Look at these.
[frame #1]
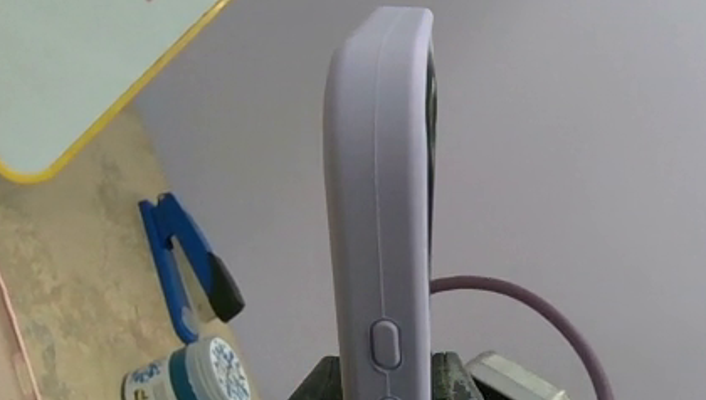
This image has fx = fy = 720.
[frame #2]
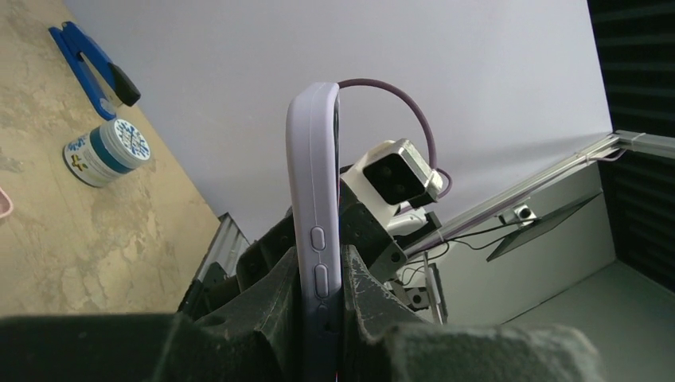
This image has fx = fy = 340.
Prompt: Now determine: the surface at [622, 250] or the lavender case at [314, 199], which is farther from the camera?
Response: The surface at [622, 250] is the more distant one.

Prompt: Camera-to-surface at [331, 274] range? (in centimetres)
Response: 9.6 centimetres from the camera.

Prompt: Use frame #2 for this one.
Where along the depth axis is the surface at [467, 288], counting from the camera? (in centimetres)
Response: I'd estimate 304.4 centimetres.

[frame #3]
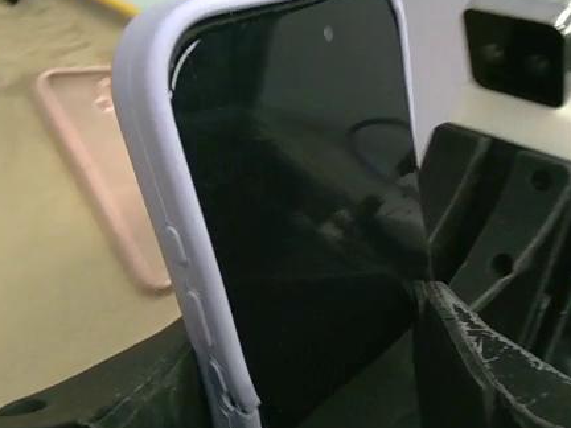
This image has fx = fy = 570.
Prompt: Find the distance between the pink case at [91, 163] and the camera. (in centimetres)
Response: About 36.7 centimetres from the camera.

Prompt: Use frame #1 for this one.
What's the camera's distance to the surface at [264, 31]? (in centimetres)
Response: 88.7 centimetres or so.

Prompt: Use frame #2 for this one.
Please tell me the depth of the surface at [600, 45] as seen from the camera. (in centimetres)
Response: Close to 211.8 centimetres.

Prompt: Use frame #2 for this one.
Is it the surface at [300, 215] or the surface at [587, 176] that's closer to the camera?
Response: The surface at [300, 215] is nearer.

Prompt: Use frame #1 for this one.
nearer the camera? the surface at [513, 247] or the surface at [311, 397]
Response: the surface at [311, 397]

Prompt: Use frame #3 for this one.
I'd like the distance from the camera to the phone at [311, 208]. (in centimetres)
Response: Estimated at 11.8 centimetres.

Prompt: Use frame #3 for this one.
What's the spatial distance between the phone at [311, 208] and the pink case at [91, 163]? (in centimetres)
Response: About 28.0 centimetres apart.

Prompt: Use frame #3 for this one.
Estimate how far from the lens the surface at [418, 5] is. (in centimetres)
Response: That's 69.5 centimetres.

